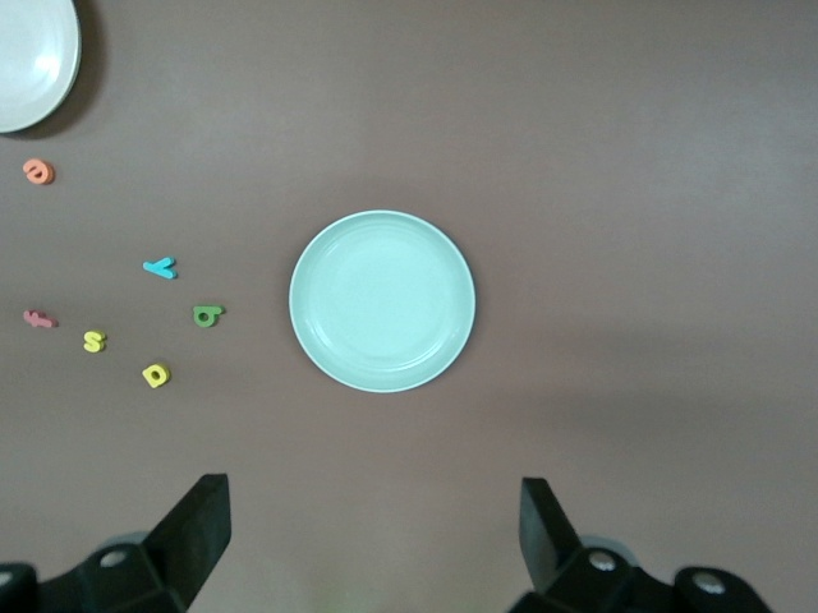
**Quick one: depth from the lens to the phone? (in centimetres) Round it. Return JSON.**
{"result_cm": null}

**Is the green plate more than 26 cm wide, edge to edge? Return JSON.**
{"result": false}

